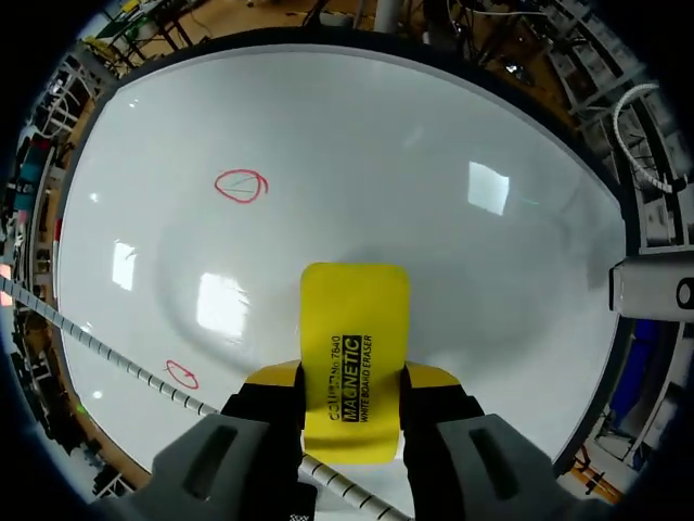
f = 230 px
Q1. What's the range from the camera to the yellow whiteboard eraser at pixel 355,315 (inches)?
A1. 3.6 in

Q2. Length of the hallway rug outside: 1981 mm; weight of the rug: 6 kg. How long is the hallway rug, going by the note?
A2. 1981 mm

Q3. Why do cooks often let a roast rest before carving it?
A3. Resting helps the meat keep more of its juices when it is cut.

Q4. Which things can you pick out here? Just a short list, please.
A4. Eraser, gripper, whiteboard, red marks, striped cable, shelves

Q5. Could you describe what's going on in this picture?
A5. A gripper is holding a yellow magnetic eraser over a glossy white surface that has a couple of red marks drawn on it. A striped cable or tube runs across the lower part of the view, and lights reflect off the surface. Around the edges there is a cluttered room with shelves and equipment.

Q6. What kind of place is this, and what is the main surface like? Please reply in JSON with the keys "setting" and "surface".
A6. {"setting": "cluttered indoor workspace", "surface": "glossy whiteboard with a dark border"}

